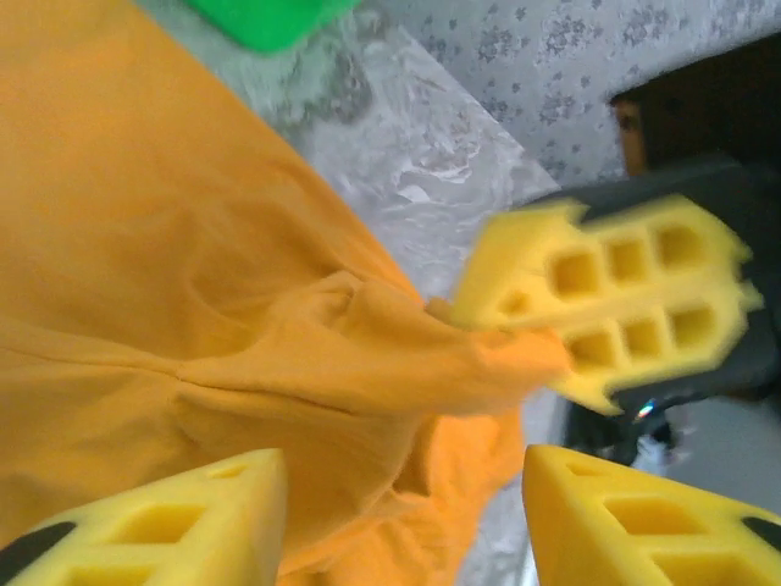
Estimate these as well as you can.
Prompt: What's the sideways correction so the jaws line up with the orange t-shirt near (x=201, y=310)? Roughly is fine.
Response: 10 centimeters to the left

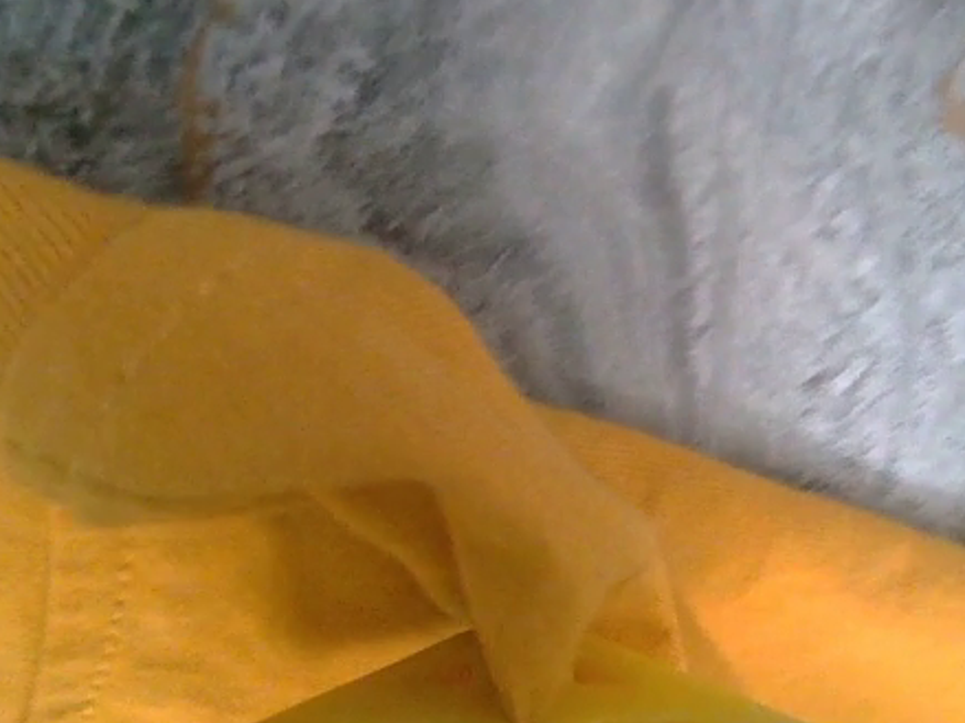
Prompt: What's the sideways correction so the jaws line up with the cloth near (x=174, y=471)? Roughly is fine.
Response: 3 centimeters to the left

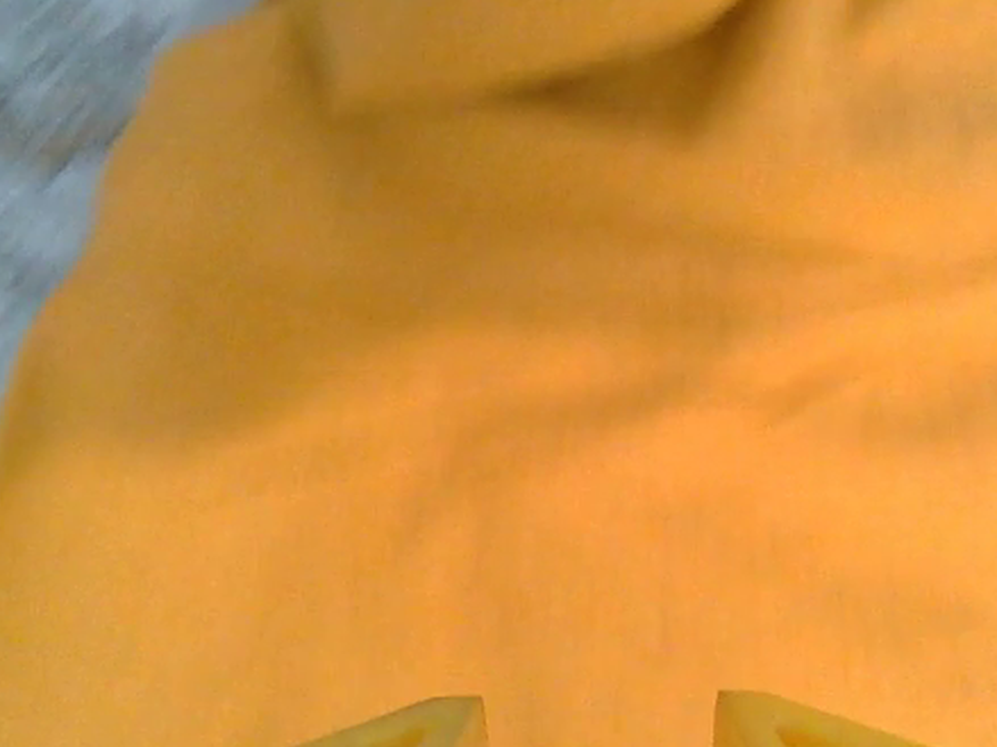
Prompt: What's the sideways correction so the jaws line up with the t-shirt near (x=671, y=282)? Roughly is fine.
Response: 1 centimeter to the right

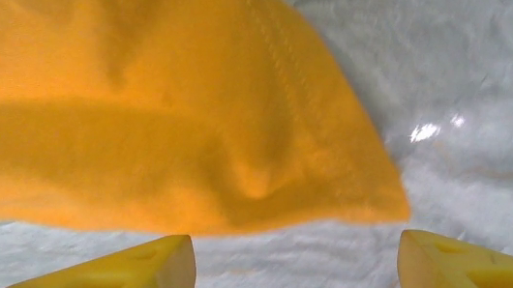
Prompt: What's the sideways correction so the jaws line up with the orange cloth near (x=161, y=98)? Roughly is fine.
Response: 4 centimeters to the left

